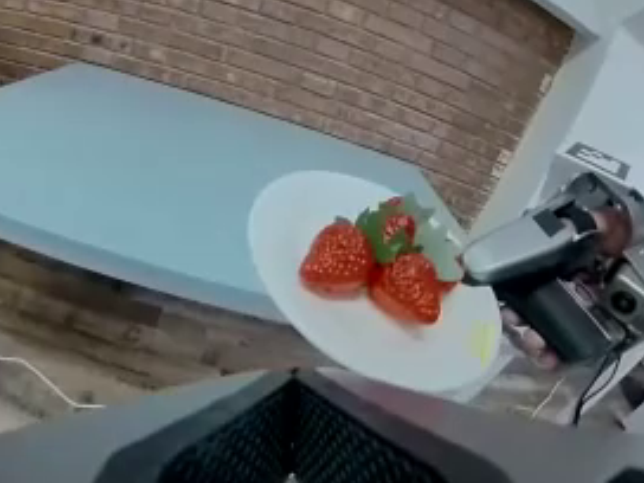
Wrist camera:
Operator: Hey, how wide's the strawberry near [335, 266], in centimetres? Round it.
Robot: Close to 3 cm.
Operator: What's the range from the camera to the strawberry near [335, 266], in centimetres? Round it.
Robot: I'd estimate 16 cm.
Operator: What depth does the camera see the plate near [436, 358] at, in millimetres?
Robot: Somewhere near 151 mm.
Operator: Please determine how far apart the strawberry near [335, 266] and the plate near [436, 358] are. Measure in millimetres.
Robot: It's about 65 mm.
